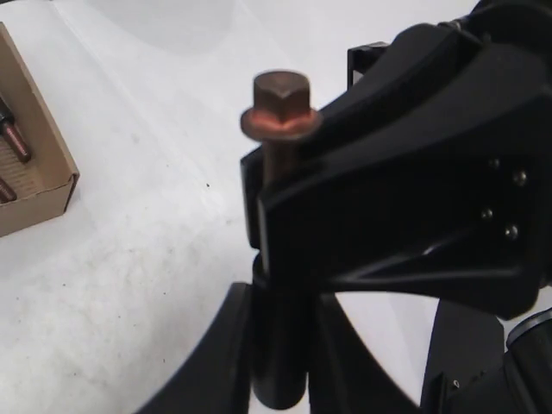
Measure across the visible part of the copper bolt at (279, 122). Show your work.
True span ≈ 1.5 cm
Edges: (248, 136), (313, 109)
Span in the image = sqrt((313 - 248)^2 + (136 - 109)^2) = 70 px
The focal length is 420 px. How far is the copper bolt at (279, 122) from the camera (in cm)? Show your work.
Distance from the camera = focal length * true span / span in the image = 420 * 1.5 / 70 = 9.0 cm
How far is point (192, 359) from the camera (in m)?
0.083
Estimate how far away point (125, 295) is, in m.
0.305
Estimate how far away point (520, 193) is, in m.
0.090
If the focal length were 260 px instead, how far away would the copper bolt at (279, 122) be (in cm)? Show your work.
Distance from the camera = focal length * true span / span in the image = 260 * 1.5 / 70 = 5.6 cm
